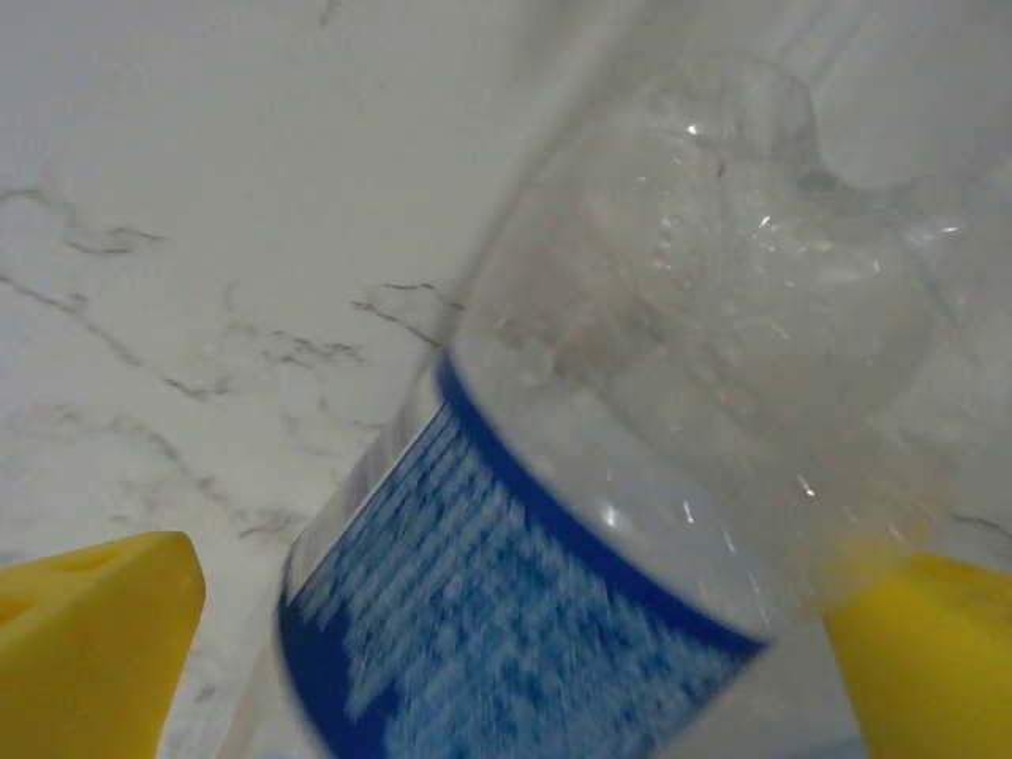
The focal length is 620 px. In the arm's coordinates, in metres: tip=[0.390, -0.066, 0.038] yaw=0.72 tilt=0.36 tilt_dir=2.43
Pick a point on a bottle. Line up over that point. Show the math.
Bottle: at (715, 386)
Where the gripper would land: (510, 569)
Gap right in the picture ≈ 0.034 m
Gap up in the picture ≈ 0.026 m
Picture right, in the arm's axes = (cos(yaw), sin(yaw)) = (cos(0.72), sin(0.72)) = (0.752, 0.659)
Picture up, in the arm's axes = (-sin(yaw), cos(yaw)) = (-0.659, 0.752)
Move = gap right × picture right + gap up × picture up = 0.034 × (0.752, 0.659) + 0.026 × (-0.659, 0.752) = (0.008, 0.042) m
New position = tip + move = (0.390, -0.066) + (0.008, 0.042) = (0.398, -0.024) m
Length of the move = √(0.008² + 0.042²) = 0.043 m
Lined up before moving (within 0.02 m)? 0.043 ≥ 0.02, so no
